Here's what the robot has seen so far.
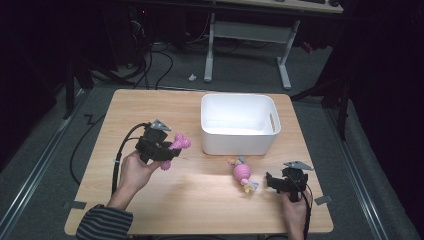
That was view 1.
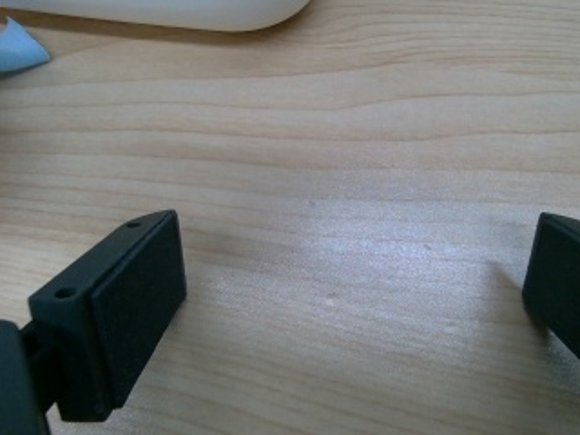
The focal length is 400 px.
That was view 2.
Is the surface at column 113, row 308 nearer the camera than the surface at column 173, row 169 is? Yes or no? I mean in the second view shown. Yes.
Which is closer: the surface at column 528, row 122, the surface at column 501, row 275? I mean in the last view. The surface at column 501, row 275.
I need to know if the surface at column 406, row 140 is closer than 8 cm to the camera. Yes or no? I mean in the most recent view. No.
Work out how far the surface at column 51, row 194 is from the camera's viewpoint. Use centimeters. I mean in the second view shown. 11.7 cm.
